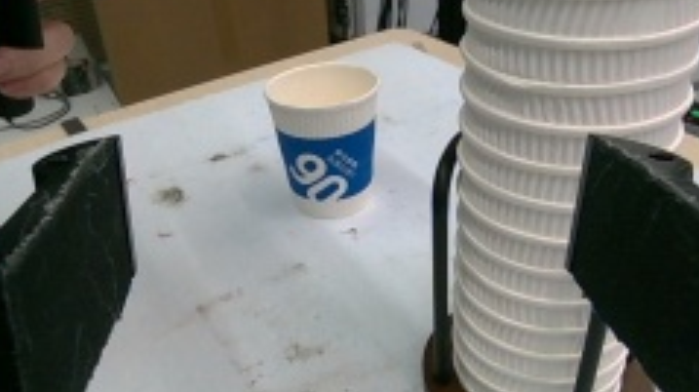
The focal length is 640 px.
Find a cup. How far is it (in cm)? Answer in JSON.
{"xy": [326, 118], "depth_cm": 40.9}
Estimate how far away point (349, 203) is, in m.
0.45
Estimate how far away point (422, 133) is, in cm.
55.7
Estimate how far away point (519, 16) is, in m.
0.19
